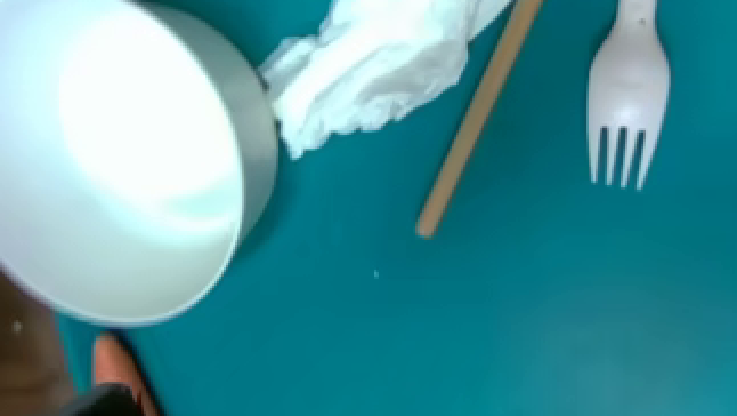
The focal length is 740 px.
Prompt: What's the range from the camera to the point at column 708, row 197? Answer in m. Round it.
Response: That's 0.24 m.

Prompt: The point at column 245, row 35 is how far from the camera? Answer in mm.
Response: The depth is 280 mm.

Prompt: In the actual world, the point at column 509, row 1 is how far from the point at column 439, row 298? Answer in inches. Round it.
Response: I get 5 in.

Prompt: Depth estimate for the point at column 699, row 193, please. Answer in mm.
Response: Depth: 237 mm.

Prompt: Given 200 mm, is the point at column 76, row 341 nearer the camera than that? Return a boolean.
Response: False

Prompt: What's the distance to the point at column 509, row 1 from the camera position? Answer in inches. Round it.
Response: It's about 9 in away.

